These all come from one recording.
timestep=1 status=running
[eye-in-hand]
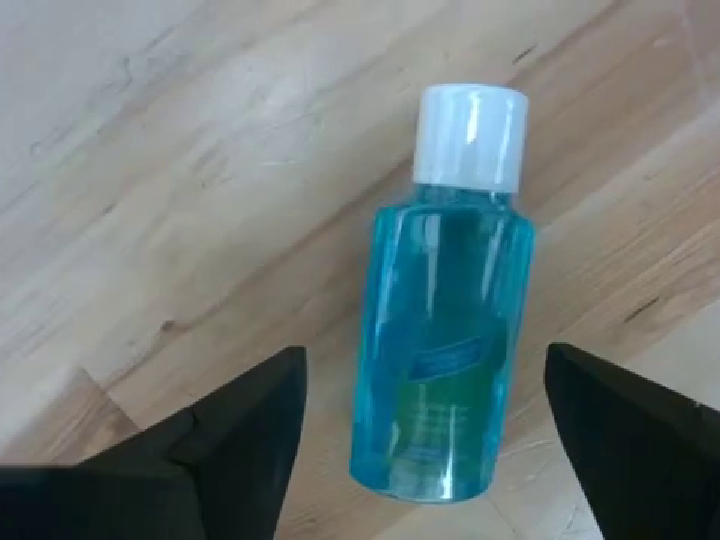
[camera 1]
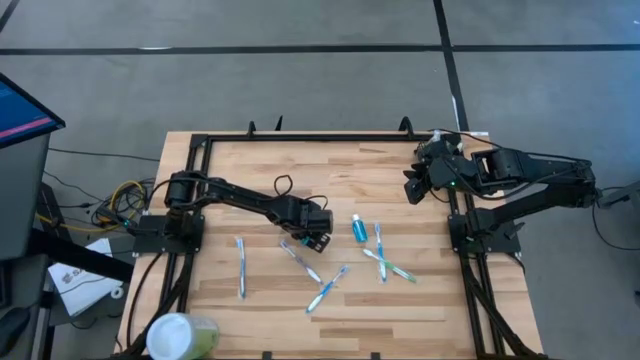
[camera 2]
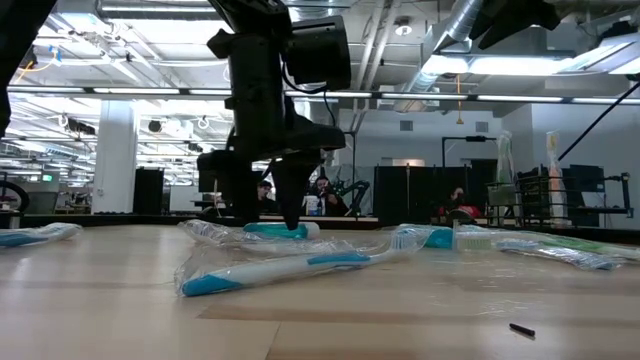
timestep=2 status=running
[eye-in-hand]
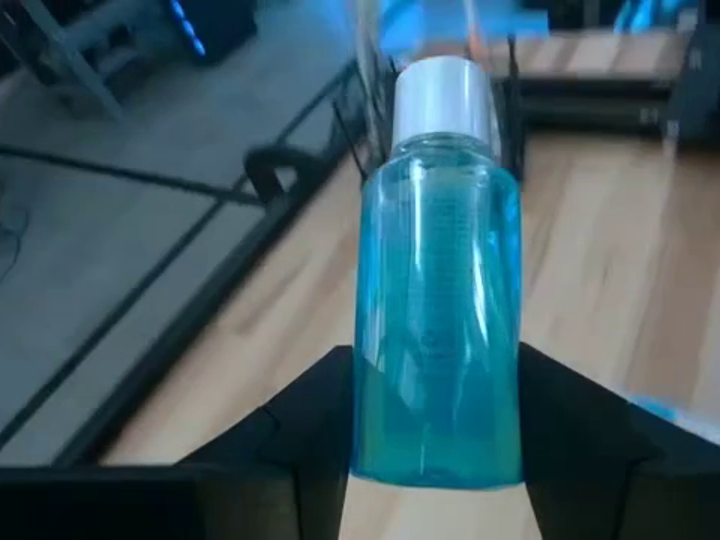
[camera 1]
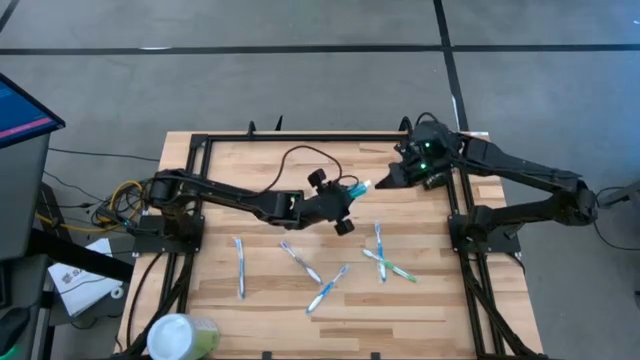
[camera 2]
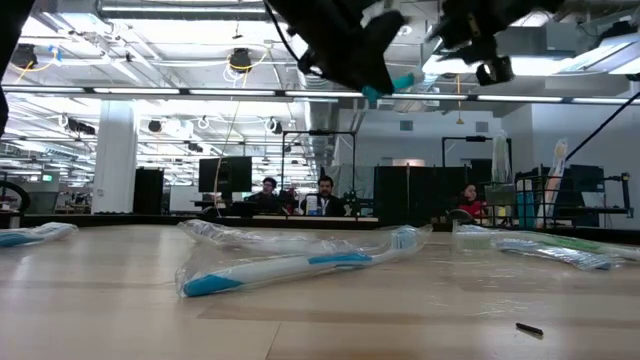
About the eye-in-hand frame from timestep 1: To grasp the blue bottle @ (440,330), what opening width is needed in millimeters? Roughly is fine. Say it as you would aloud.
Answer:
Thirty-four millimetres
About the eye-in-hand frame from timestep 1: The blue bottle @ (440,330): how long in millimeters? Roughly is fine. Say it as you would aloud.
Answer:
Eighty-eight millimetres
